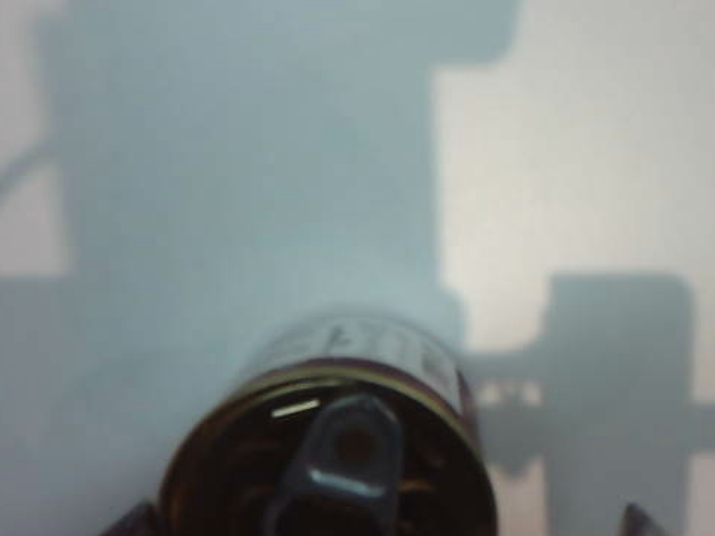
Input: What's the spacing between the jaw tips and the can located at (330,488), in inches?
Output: 0.4 in
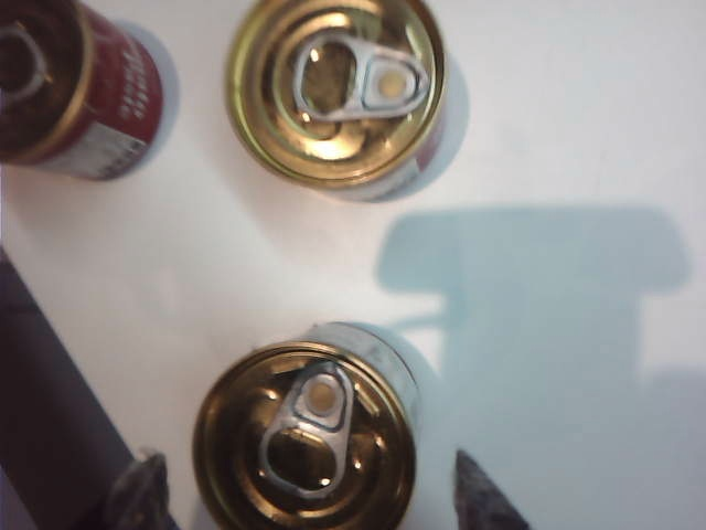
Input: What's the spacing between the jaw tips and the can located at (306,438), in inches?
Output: 1.0 in
